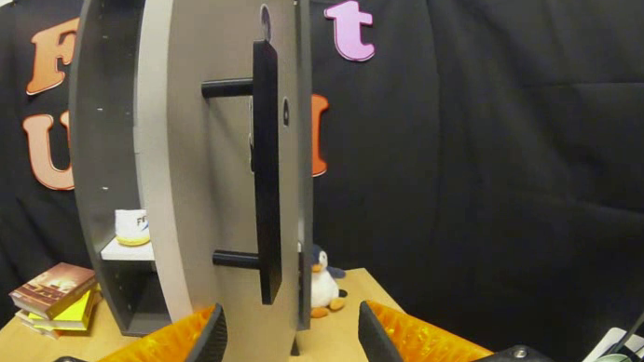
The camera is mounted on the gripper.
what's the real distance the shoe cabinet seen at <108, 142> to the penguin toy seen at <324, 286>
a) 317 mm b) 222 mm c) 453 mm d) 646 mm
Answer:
d)
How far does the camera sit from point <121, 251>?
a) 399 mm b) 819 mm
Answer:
a)
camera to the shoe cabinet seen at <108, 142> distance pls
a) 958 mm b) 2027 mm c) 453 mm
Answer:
c)
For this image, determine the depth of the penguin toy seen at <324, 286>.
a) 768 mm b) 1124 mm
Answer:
a)
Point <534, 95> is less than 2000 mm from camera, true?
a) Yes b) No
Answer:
a)
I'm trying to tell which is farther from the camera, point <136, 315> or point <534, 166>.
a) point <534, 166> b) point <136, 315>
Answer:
a)
